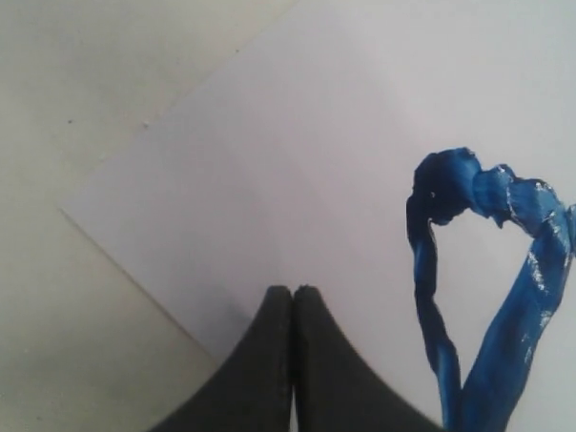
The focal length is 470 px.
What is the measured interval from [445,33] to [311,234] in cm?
8.5

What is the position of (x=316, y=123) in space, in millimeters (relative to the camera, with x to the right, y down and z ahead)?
(8, -27, 138)

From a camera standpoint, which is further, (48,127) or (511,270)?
(511,270)

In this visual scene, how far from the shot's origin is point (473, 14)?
164 mm

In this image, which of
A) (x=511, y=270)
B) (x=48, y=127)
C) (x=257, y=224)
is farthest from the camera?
(x=511, y=270)

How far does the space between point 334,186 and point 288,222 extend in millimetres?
19

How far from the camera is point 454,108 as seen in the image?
6.34 inches

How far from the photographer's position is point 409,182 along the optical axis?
15.3 centimetres

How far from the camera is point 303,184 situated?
0.14 m

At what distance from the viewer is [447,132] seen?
160mm

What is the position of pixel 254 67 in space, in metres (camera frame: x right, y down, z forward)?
(-0.009, -0.041, 0.129)

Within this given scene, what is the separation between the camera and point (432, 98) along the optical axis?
0.16m

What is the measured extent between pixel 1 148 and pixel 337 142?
0.284 ft

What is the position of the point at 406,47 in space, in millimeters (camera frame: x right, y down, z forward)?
(39, -55, 152)

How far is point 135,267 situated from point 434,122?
105 mm

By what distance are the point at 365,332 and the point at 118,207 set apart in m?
0.08

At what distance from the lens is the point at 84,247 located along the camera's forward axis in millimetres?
111

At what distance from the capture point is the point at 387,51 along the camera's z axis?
149mm

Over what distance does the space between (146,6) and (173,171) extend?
0.136ft

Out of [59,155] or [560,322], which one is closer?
[59,155]

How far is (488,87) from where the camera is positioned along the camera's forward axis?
168mm

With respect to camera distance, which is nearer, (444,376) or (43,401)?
(43,401)

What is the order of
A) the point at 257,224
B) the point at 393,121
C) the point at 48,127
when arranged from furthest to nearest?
the point at 393,121
the point at 257,224
the point at 48,127
